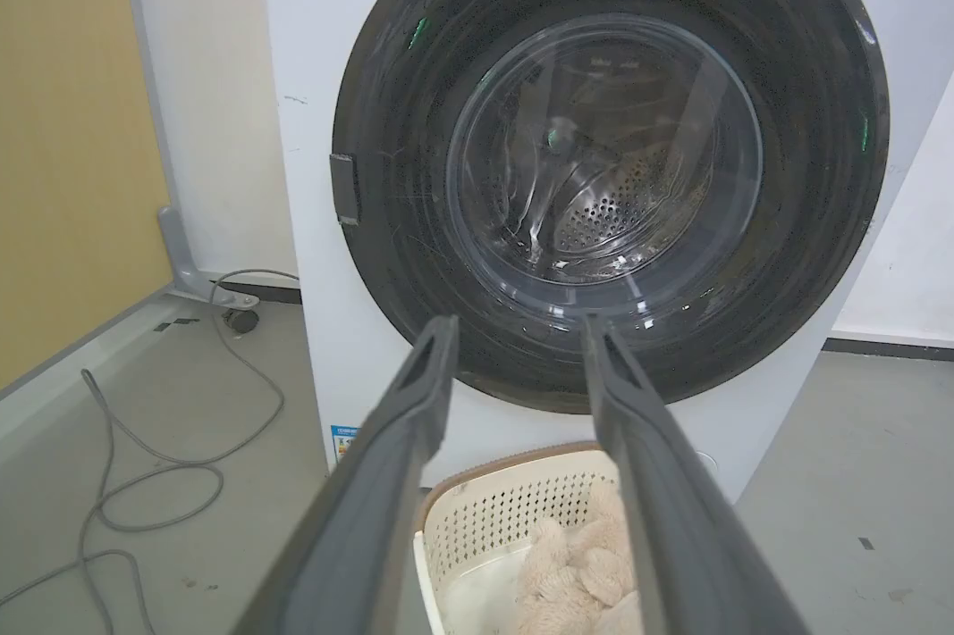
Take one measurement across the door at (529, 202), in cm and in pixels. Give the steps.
Physical size ≈ 49.6 cm
Edges: (336, 202), (875, 202)
Apparent size = 875 - 336 = 539 px
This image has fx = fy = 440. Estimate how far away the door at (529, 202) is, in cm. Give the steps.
Distance from the camera = focal length · physical size / apparent size = 440 · 49.6 / 539 = 40.5 cm
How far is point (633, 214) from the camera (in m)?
0.49
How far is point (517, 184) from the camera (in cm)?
47.8
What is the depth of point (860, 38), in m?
0.32
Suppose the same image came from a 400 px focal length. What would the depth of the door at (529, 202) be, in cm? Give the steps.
Distance from the camera = focal length · physical size / apparent size = 400 · 49.6 / 539 = 36.8 cm
